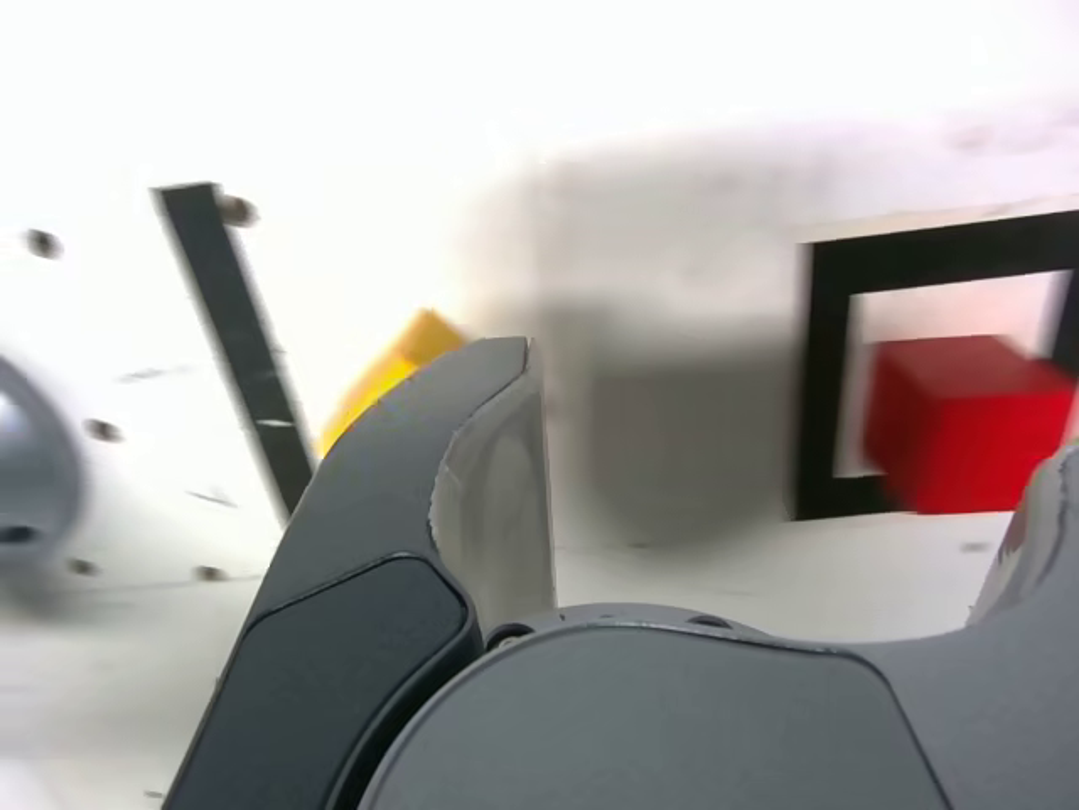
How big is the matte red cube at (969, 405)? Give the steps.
Physical size ≈ 5.6 cm
Edges: (969, 336), (969, 512)
Apparent size = 512 - 336 = 176 px
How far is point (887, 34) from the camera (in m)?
0.17
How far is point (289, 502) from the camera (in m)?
0.25
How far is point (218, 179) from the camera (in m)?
0.19
